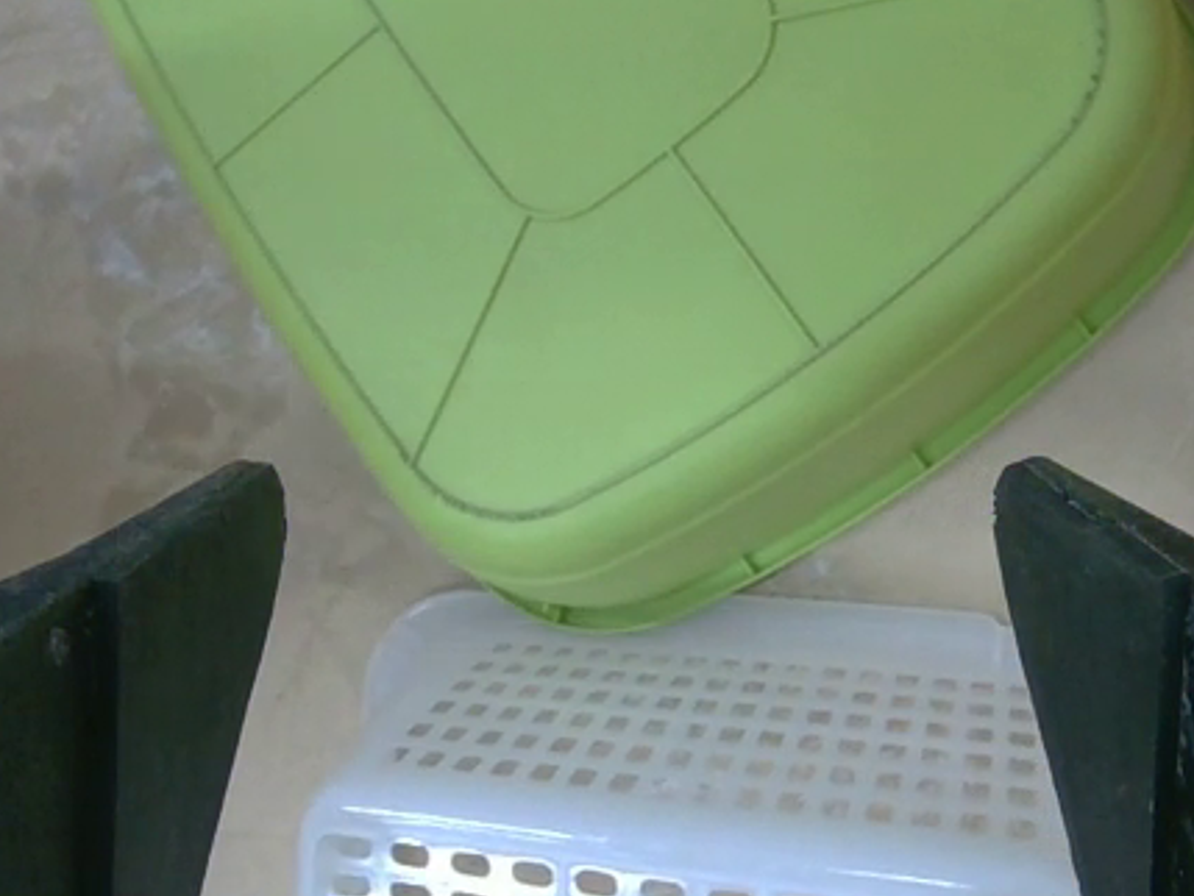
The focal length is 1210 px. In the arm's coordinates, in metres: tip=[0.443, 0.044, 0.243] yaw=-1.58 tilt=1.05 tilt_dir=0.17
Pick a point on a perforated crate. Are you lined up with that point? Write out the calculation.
Perforated crate: pixel (711, 808)
Going straight down, the gripper lands at: (859, 494)
Offset right in the picture ~ -0.027 m
Offset up in the picture ~ -0.072 m
Picture right, in the arm's axes = (cos(yaw), sin(yaw)) = (cos(-1.58), sin(-1.58)) = (-0.009, -1.000)
Picture up, in the arm's axes = (-sin(yaw), cos(yaw)) = (1.000, -0.009)
Move = offset right * picture right + offset up * picture up = -0.027 * (-0.009, -1.000) + (-0.072) * (1.000, -0.009) = (-0.072, 0.028) m
New position = tip + move = (0.443, 0.044) + (-0.072, 0.028) = (0.371, 0.072) m
Length of the move = sqrt((-0.072)**2 + 0.028**2) = 0.077 m
Lined up (within 0.02 m)? 0.077 >= 0.02, so no
